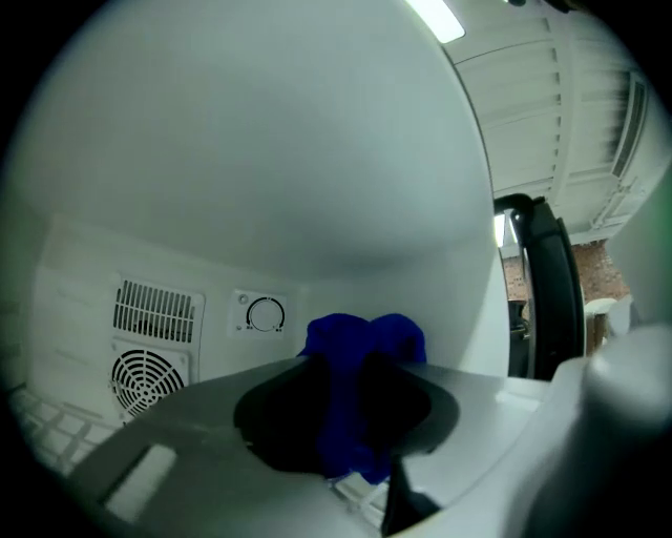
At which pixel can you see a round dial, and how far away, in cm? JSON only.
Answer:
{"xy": [265, 314], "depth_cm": 17.1}

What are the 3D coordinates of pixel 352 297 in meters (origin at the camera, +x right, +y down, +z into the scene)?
(0.010, 0.024, 0.152)

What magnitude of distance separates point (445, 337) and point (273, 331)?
0.17 m

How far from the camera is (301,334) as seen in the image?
19.2 centimetres

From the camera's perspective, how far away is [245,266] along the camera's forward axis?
15.0 cm

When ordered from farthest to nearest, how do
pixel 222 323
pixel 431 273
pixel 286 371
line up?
pixel 222 323
pixel 431 273
pixel 286 371

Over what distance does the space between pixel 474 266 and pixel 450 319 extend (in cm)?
3.6

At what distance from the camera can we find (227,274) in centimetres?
14.8

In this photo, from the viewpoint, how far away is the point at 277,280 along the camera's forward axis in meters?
0.18

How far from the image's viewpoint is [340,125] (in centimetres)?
4.0

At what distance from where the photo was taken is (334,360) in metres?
0.10

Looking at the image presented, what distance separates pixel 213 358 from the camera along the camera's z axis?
12.4cm

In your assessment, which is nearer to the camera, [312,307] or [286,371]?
[286,371]

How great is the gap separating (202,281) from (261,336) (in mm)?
89

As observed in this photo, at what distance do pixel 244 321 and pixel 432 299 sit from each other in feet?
0.59

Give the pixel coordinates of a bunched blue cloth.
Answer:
(362,348)

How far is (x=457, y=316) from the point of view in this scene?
3.22 inches

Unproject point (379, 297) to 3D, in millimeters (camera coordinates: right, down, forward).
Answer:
(31, 21, 129)

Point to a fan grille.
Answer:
(148, 379)

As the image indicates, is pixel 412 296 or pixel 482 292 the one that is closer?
pixel 482 292
